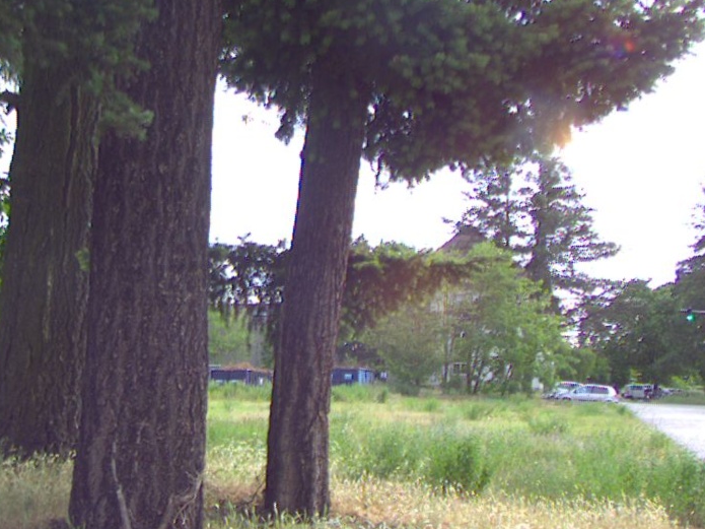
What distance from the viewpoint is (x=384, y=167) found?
6444 mm

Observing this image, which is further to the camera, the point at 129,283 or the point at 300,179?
the point at 300,179

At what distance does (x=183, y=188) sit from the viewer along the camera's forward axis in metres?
5.41

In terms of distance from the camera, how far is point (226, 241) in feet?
26.3

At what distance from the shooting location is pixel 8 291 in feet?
27.6

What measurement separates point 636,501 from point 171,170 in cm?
680

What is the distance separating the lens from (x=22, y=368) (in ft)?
26.7

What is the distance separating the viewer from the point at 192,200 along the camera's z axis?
5.48 m

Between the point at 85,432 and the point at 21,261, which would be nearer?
the point at 85,432

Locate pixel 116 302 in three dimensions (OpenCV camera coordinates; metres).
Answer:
(-1.26, 0.18, 5.36)

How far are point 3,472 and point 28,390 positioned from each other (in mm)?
1094

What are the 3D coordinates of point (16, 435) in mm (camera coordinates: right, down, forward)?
(-2770, 1347, 8012)

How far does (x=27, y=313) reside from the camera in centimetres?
829

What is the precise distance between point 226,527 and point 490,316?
2562 inches

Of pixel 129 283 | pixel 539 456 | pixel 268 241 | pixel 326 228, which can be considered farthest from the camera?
pixel 539 456

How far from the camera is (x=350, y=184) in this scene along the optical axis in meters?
7.42

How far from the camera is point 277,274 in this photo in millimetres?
8208

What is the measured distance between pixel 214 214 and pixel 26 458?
10.4 ft

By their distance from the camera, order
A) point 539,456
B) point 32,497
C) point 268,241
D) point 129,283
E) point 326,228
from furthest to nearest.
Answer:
point 539,456, point 268,241, point 326,228, point 32,497, point 129,283

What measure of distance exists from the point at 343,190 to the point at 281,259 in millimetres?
858

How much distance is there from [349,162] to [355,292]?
166cm

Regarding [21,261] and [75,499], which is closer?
[75,499]

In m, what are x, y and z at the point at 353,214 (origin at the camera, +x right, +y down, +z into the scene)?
(-0.02, -0.34, 7.51)
